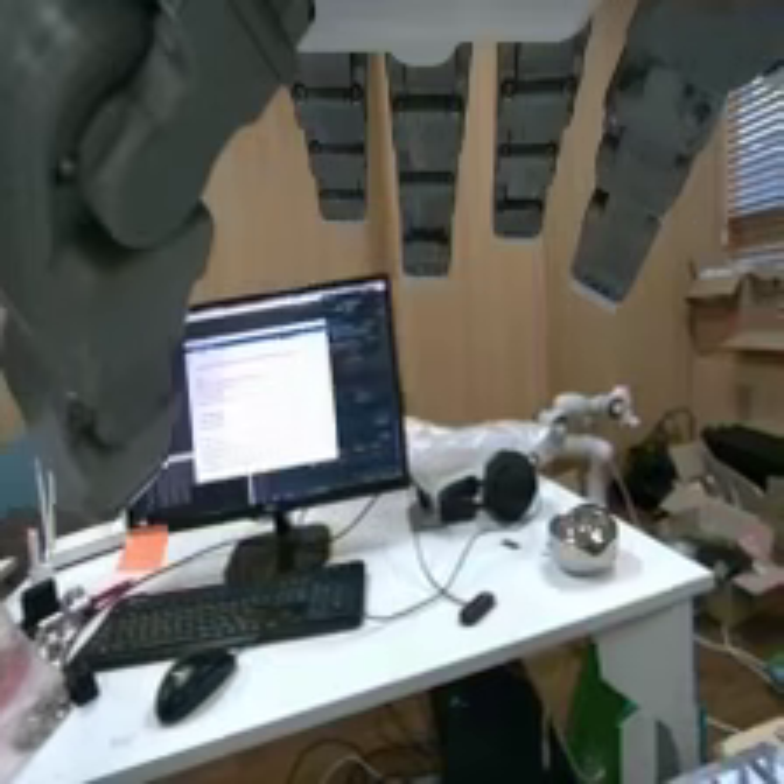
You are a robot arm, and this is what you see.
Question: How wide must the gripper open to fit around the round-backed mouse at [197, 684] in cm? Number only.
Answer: 6.0

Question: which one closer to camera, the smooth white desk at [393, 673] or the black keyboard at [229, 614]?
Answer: smooth white desk

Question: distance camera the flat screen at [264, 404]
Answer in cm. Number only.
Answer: 93.6

